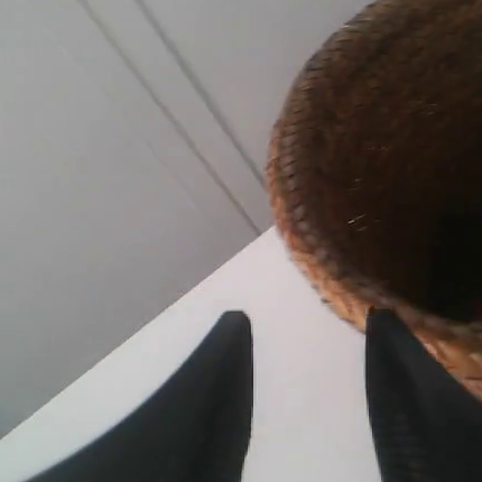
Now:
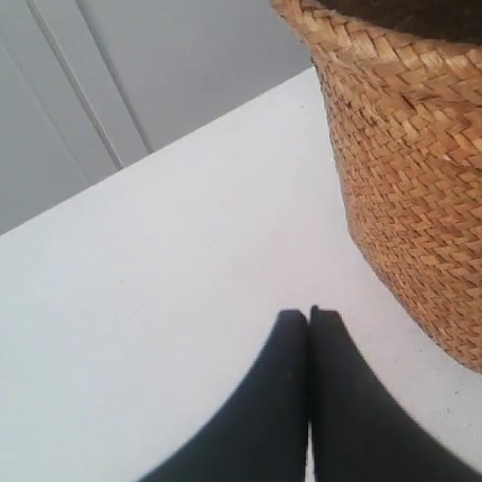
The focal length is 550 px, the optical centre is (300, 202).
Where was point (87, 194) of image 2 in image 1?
[214, 274]
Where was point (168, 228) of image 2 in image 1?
[284, 310]
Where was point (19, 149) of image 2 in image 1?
[161, 225]
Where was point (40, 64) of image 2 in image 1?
[167, 149]
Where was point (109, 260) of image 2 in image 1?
hidden
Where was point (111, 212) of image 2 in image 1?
[234, 293]
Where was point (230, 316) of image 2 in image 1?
[343, 417]
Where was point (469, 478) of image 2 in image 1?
on the gripper
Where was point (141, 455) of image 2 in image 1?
out of view
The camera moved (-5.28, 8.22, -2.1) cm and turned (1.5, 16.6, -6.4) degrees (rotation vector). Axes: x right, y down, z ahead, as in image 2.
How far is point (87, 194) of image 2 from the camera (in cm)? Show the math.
Same point in image 1: (214, 274)
Lens distortion: small
With the camera's turn undone = (214, 274) rotated by (-1.5, -16.6, 6.4) degrees = (28, 276)
Disparity in y = 276 - 194 = 82 px
Pixels from centre = 276 - 202 = 74 px
Depth = (focal length * move down - pixels from centre * move ahead) / disparity = (550 * 8.22 - 74 * (-2.1)) / 82 = (4521 - (-155.4)) / 82 = 4676.4 / 82 = 57.0 cm
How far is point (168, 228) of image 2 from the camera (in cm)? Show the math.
Same point in image 1: (284, 310)
Lens distortion: small
With the camera's turn undone = (284, 310) rotated by (-1.5, -16.6, 6.4) degrees = (104, 320)
Disparity in y = 320 - 228 = 92 px
Pixels from centre = 320 - 202 = 118 px
Depth = (focal length * move down - pixels from centre * move ahead) / disparity = (550 * 8.22 - 118 * (-2.1)) / 92 = (4521 - (-247.8)) / 92 = 4768.8 / 92 = 51.8 cm
